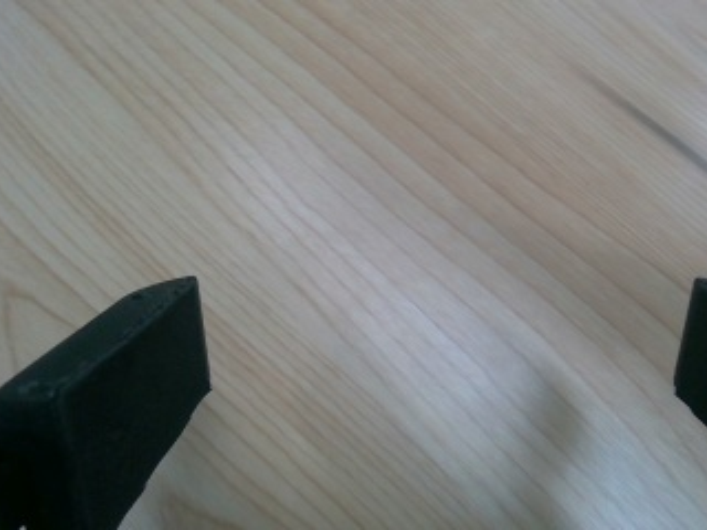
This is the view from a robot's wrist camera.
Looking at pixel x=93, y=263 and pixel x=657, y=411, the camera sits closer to pixel x=657, y=411.
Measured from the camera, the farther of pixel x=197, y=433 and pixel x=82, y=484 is pixel x=197, y=433.
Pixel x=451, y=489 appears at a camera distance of 11.0 centimeters.
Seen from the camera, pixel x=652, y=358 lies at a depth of 12.1 centimeters.
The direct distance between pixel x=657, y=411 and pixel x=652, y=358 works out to 1.4 centimeters.
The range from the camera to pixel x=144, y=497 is 11.2 centimeters.
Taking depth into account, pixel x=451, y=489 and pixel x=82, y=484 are 8.0 centimeters apart.
